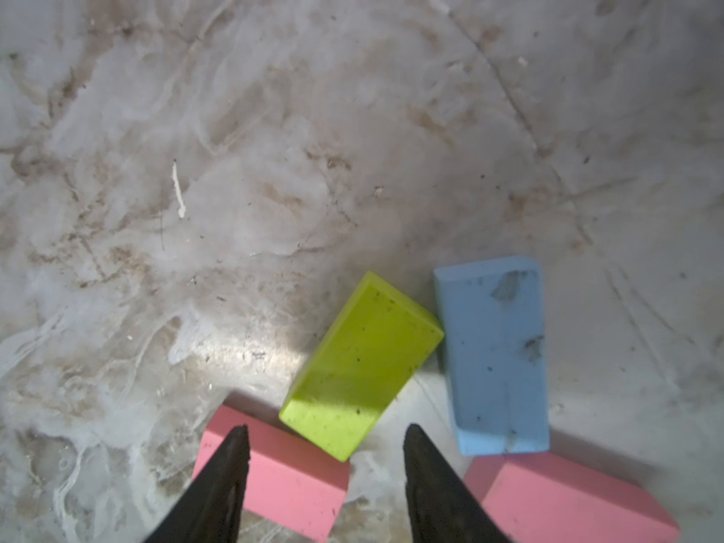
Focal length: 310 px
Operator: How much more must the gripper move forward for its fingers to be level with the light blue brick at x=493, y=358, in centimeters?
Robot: Around 1.3 cm forward.
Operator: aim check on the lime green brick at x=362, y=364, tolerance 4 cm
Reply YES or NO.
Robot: YES
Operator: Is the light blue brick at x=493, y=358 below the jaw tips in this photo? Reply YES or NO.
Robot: NO.
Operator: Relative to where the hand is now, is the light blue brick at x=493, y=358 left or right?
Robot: Right for the light blue brick at x=493, y=358.
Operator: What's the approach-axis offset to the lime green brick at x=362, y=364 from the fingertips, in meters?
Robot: Something like 0.017 m.
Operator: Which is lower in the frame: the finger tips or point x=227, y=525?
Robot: Point x=227, y=525 is lower in the frame.
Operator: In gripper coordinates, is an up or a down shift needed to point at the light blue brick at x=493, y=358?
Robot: The gripper should go up.
